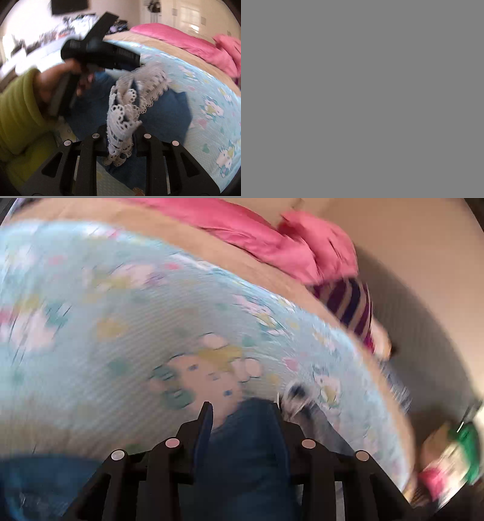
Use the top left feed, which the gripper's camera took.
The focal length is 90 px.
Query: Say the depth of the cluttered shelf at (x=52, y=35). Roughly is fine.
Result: 104 cm
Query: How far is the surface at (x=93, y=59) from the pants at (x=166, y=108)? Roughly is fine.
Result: 17 cm
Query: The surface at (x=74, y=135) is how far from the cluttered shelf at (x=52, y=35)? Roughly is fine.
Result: 183 cm
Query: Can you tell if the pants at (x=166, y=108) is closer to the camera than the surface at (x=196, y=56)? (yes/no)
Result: yes
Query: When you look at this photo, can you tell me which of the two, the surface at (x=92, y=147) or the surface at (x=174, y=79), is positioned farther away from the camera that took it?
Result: the surface at (x=174, y=79)
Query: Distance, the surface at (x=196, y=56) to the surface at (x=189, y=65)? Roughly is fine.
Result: 33 cm
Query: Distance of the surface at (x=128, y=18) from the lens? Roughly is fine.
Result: 217 cm
